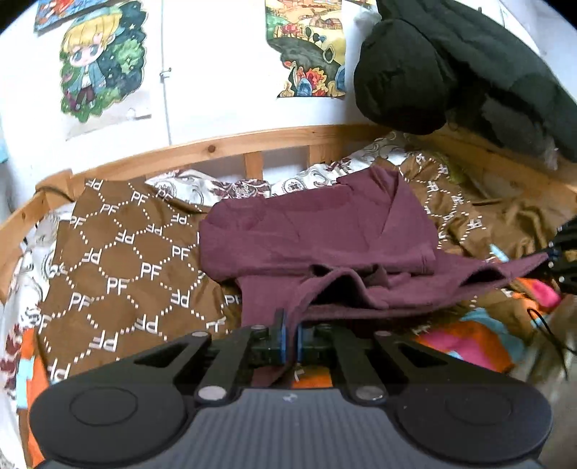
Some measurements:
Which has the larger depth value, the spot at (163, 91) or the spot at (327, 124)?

spot at (327, 124)

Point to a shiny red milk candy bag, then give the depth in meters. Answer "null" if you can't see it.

null

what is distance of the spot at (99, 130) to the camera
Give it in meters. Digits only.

0.538

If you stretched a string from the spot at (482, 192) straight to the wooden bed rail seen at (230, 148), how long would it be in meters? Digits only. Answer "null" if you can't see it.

0.721

